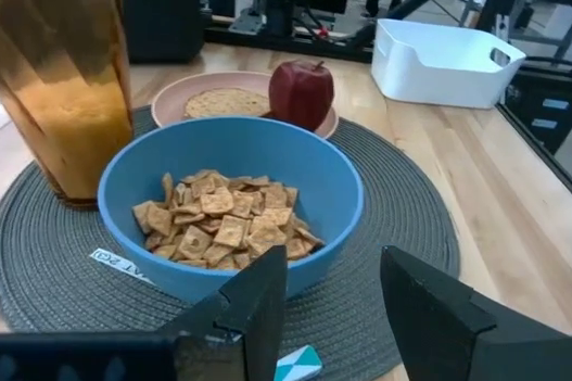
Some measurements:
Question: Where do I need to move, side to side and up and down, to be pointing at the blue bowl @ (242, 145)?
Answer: Left 5.7 cm and up 0.1 cm

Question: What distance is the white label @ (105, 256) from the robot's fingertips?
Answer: 19.4 cm

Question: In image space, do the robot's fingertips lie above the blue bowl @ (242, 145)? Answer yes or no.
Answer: No

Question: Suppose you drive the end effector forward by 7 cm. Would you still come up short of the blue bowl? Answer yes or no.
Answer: Yes

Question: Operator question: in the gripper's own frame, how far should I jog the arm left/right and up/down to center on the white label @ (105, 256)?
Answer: Left 14.4 cm and down 6.3 cm

